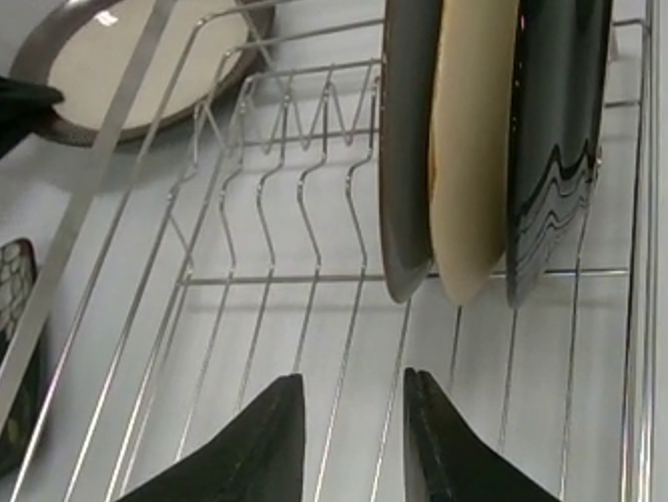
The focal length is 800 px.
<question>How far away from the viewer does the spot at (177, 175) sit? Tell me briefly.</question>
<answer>Somewhere near 59.6 centimeters.</answer>
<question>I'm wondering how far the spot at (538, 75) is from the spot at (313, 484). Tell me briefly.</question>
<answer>Roughly 25.1 centimeters in a straight line.</answer>
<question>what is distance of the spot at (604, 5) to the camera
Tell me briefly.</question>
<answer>Maybe 28.7 centimeters.</answer>
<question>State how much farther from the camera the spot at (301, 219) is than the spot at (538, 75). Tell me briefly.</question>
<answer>The spot at (301, 219) is farther by 26.8 centimeters.</answer>
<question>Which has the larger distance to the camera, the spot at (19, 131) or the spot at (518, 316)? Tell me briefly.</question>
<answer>Farther: the spot at (19, 131)</answer>
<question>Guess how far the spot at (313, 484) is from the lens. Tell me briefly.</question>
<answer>Its depth is about 41.1 centimeters.</answer>
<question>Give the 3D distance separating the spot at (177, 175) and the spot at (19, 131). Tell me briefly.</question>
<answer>Around 12.8 centimeters.</answer>
